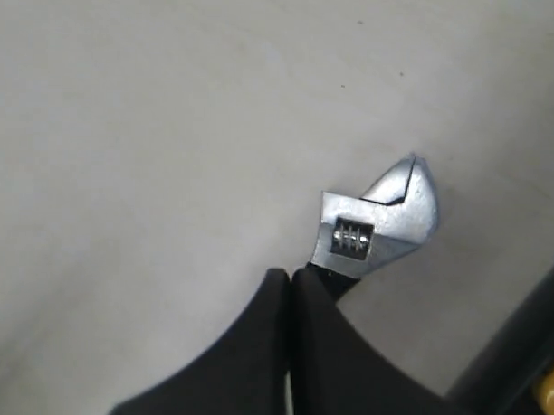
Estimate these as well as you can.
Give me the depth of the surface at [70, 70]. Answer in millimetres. about 241 millimeters
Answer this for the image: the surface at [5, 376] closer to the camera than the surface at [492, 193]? no
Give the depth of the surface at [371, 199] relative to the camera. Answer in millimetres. about 200 millimeters
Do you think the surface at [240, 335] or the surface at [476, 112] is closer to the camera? the surface at [240, 335]
